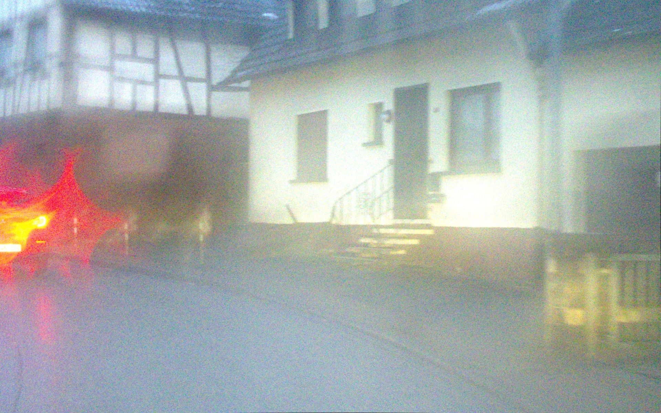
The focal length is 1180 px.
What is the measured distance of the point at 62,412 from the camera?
26.6ft

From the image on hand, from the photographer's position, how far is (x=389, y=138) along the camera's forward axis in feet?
69.6

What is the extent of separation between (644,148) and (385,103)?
6.89 metres

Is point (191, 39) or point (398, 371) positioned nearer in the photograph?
point (398, 371)

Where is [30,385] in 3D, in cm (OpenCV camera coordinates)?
(-232, 142, 920)

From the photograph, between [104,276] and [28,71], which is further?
[28,71]

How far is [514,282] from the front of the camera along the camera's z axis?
17.5 meters

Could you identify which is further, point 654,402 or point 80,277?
point 80,277

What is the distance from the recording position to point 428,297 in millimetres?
15603

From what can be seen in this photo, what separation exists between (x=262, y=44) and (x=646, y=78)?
1421 cm

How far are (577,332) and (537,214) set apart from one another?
7.44m

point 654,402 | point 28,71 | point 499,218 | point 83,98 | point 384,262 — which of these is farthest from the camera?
point 28,71

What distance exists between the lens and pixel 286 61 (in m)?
24.0

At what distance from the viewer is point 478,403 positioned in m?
8.29

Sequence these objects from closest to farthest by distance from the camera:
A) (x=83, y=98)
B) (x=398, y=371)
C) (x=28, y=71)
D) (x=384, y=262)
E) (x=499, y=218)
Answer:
(x=398, y=371) < (x=499, y=218) < (x=384, y=262) < (x=83, y=98) < (x=28, y=71)

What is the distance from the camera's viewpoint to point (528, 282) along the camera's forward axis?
1725 centimetres

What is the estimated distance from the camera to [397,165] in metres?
20.8

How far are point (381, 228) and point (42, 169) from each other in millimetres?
9653

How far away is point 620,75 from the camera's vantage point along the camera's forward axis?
51.0 feet

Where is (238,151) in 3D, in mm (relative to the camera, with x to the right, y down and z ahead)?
(-2089, -1177, 27459)

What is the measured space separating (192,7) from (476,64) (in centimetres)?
1056

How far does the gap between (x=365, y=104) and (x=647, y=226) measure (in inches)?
304

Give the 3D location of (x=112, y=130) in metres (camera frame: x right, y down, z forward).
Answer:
(-4.75, -1.57, 26.01)
